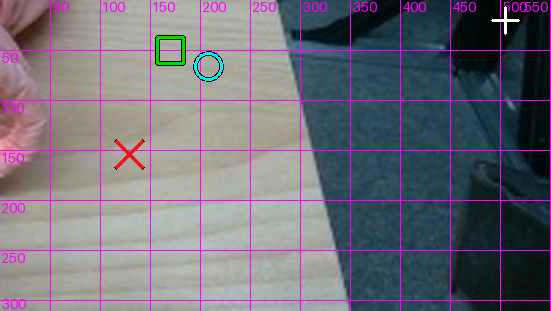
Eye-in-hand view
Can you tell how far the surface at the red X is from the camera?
17 cm
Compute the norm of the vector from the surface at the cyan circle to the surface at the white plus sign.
117 cm
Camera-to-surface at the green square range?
20 cm
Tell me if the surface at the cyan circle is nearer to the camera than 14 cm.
no
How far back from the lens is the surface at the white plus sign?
126 cm
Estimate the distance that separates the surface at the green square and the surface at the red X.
5 cm
